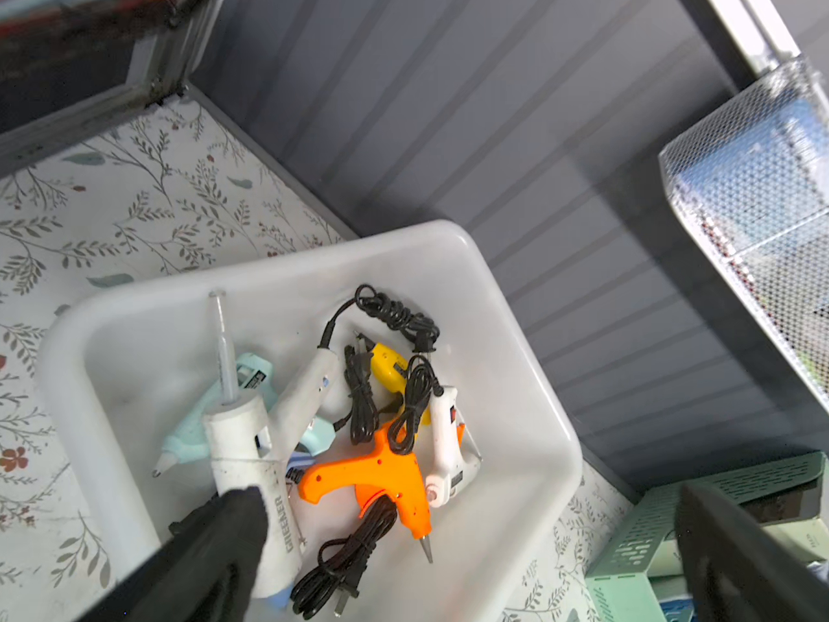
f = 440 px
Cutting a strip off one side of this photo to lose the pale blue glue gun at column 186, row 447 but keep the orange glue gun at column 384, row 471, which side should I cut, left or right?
left
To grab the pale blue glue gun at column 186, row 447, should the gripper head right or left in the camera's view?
left
